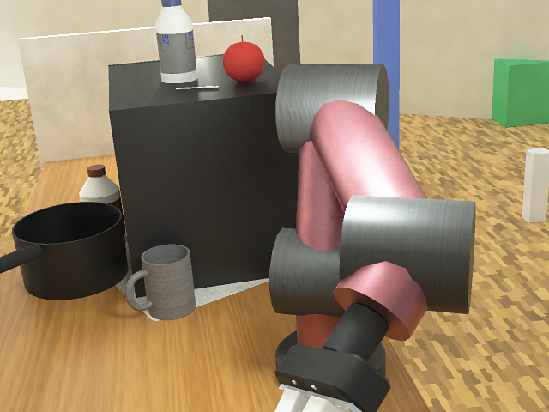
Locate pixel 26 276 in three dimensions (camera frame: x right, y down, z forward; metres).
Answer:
(-0.383, 0.109, 1.170)

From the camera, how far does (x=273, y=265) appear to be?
852 millimetres

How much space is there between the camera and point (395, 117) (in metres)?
2.709

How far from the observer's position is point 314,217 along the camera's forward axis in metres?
0.847

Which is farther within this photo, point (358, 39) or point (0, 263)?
point (358, 39)

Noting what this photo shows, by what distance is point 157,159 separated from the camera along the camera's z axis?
3.540 feet

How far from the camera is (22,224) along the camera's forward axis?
1220 millimetres

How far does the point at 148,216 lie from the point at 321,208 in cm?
35.4

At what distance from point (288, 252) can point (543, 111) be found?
363.6cm

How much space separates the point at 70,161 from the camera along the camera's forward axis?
5.905 ft

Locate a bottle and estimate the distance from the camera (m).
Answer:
(175, 44), 1.156 m

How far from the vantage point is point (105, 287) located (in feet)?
3.859

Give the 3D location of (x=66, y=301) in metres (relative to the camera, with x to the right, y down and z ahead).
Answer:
(-0.316, 0.145, 1.152)

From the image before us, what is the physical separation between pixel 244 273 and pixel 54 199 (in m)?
0.581

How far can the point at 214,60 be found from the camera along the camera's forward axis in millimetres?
1333

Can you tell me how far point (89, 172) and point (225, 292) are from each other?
335 millimetres

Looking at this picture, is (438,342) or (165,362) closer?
(165,362)
